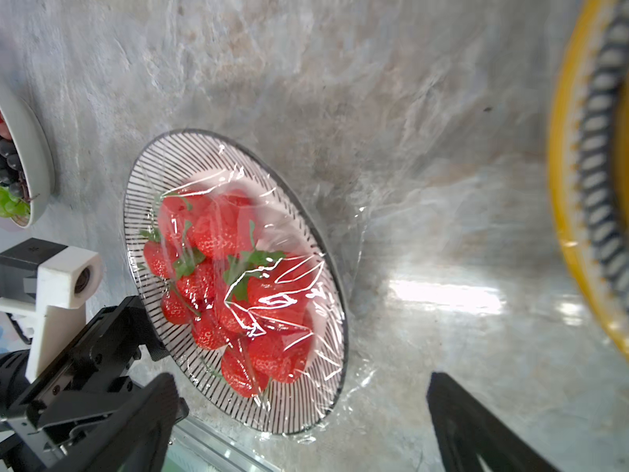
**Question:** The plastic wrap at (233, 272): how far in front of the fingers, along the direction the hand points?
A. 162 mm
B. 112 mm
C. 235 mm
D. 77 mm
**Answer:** D.

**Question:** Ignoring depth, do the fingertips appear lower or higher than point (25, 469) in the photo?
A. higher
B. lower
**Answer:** A.

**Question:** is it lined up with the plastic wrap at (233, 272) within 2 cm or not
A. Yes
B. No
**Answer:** B.

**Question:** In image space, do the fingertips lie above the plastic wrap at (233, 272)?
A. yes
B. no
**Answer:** B.

